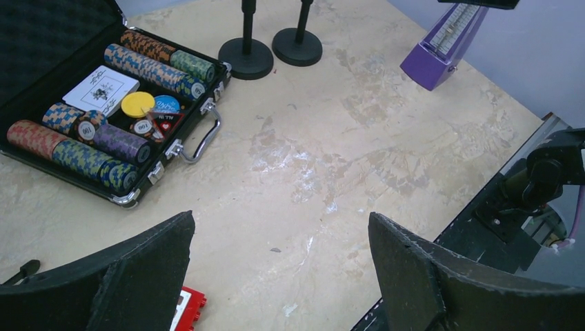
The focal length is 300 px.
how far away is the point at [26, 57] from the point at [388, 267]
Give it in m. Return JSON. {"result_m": 0.562}
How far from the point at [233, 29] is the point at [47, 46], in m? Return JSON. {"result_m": 0.331}
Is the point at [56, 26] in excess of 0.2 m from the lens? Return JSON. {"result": true}
